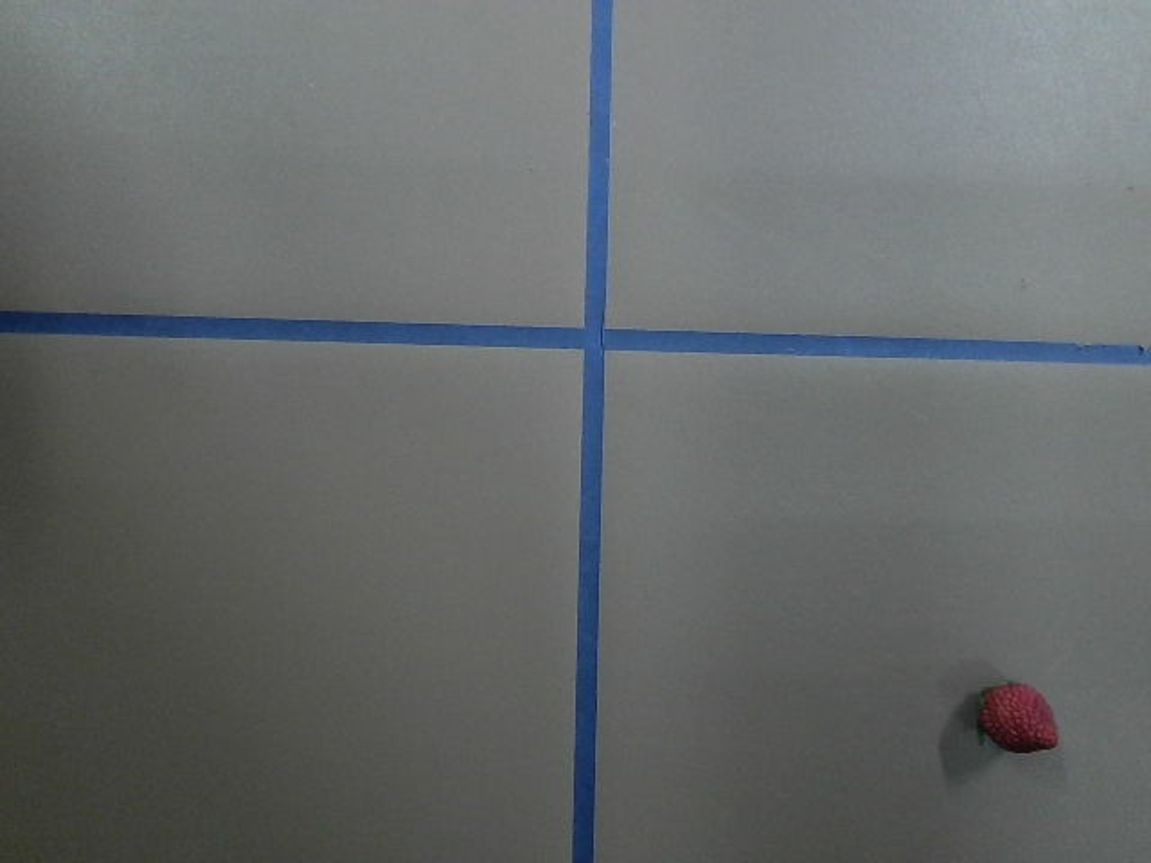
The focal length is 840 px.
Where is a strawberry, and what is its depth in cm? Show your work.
Pixel: (1017, 718)
Opposite edges: (1018, 684), (1018, 752)
Size in the image = 752 - 684 = 68 px
Real size ~ 3.0 cm
Depth = focal length * real size / size in the image = 840 * 3.0 / 68 = 37.1 cm
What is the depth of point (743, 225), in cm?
39.4
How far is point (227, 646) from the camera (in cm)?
38.3
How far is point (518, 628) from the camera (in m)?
0.389
